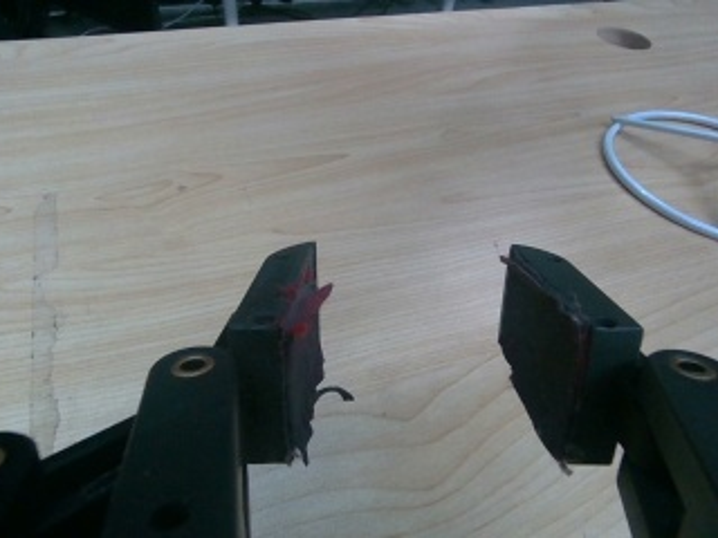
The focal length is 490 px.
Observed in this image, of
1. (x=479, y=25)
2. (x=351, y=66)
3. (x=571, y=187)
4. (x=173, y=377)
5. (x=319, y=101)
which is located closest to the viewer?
(x=173, y=377)

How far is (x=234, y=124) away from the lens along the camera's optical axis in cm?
29.9

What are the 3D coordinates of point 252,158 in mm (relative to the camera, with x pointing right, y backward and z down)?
(-60, -277, -63)

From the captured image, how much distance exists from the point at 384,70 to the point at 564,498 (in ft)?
1.003

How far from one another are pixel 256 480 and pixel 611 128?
304mm

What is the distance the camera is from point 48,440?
16.2 cm

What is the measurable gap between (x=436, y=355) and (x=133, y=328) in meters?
0.121

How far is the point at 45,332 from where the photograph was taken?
190 mm

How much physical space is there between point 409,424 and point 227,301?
91mm

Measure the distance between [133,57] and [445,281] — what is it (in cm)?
28.3

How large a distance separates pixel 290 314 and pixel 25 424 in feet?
0.461

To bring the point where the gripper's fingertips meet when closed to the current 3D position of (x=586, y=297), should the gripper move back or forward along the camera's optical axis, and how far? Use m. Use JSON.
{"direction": "back", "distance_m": 0.030}

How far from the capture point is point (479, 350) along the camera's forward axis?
0.198 meters

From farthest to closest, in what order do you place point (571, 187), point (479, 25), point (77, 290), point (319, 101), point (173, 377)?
1. point (479, 25)
2. point (319, 101)
3. point (571, 187)
4. point (77, 290)
5. point (173, 377)

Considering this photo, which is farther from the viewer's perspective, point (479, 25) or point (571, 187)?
point (479, 25)

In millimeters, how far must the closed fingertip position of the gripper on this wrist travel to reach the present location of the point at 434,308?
104

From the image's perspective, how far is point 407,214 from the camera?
253 mm

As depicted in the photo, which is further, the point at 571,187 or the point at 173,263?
the point at 571,187

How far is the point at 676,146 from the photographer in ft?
1.045

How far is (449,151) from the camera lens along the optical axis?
296 mm

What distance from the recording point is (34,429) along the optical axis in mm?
165

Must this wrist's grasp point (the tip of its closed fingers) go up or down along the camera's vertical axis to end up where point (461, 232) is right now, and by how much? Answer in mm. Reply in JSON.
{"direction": "up", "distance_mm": 21}

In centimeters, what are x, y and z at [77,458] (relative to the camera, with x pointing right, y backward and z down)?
(-3.7, -6.4, 2.5)

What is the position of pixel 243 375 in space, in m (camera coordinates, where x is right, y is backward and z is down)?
(-0.018, -0.076, 0.017)

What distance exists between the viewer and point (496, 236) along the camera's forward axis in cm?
24.6

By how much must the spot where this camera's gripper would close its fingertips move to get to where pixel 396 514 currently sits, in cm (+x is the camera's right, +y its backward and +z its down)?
(0.0, -4.2, 7.6)
